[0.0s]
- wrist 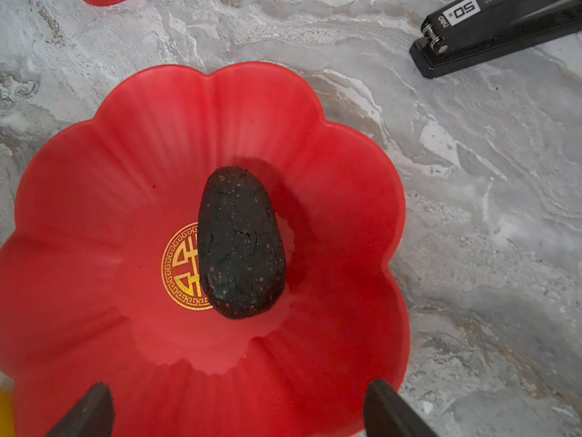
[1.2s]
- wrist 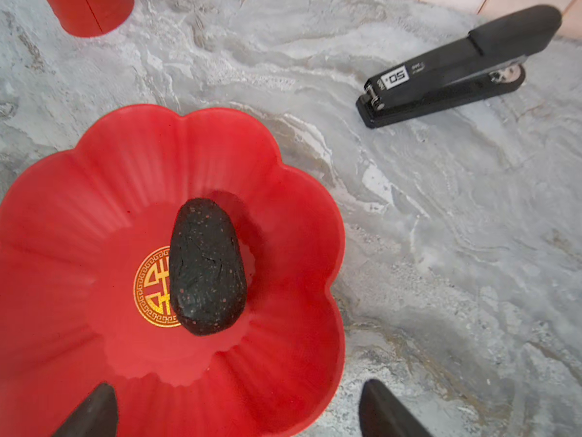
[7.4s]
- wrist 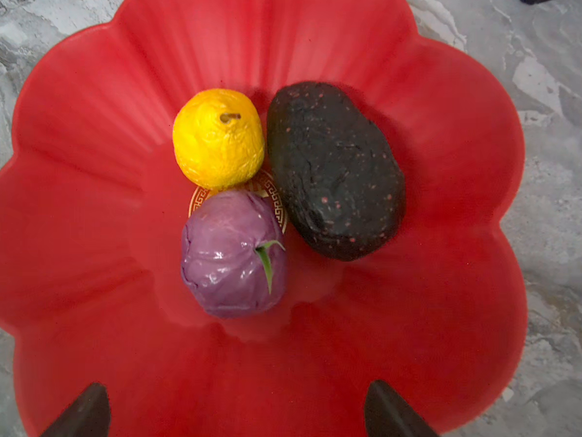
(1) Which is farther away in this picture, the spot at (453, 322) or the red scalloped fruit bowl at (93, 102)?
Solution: The red scalloped fruit bowl at (93, 102)
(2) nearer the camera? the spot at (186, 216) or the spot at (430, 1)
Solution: The spot at (186, 216)
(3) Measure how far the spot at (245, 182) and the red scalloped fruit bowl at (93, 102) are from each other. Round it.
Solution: About 4 inches
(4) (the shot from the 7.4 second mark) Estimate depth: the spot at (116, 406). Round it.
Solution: About 6 inches
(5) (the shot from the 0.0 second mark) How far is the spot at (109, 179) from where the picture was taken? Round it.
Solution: About 9 inches
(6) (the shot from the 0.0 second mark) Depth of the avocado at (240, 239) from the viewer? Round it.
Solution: About 7 inches
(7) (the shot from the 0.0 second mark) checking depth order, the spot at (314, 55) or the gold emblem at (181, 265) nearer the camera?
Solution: The gold emblem at (181, 265)
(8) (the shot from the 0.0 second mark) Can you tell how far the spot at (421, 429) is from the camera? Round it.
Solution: About 3 inches
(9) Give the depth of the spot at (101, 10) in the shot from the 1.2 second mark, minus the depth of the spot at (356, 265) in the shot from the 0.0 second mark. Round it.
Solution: 5 inches
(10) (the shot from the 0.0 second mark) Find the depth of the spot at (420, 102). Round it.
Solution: About 10 inches
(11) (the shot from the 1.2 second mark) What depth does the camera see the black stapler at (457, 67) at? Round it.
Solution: About 11 inches
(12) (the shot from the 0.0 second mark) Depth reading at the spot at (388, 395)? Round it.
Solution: About 4 inches
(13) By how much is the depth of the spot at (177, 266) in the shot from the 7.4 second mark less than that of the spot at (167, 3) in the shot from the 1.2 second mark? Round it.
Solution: 7 inches
